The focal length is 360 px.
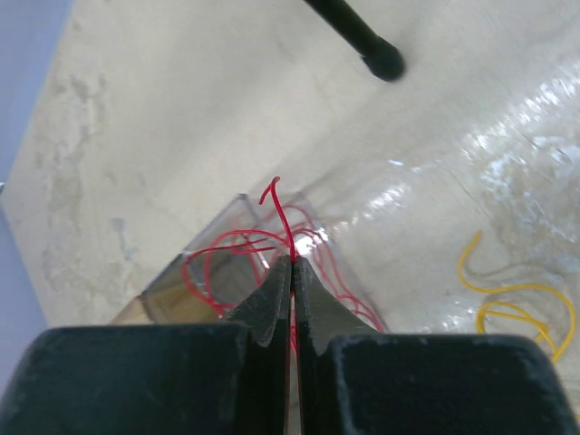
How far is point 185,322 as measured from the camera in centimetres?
32.1

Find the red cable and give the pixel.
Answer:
(283,216)

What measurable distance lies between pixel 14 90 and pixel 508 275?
663mm

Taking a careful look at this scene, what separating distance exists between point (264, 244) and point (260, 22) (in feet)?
0.57

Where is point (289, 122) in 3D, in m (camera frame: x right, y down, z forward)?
(-0.006, -0.076, 0.269)

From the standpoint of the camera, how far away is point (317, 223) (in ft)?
0.88

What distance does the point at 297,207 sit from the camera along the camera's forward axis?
0.905 ft

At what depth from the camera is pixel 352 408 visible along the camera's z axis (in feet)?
0.10

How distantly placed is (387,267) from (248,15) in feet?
0.71

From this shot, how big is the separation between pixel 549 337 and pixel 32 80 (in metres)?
0.66

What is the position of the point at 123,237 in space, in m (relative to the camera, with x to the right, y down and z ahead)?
(-0.212, 0.018, 0.433)

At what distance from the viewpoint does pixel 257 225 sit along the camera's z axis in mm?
301

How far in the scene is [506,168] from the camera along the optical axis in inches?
7.59

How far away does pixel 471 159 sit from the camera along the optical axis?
202 mm

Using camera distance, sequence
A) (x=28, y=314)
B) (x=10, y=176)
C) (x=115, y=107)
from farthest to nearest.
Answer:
1. (x=28, y=314)
2. (x=10, y=176)
3. (x=115, y=107)

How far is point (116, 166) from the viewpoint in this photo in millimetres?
417

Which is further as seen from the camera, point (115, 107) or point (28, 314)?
point (28, 314)

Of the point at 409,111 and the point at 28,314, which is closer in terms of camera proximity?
the point at 409,111
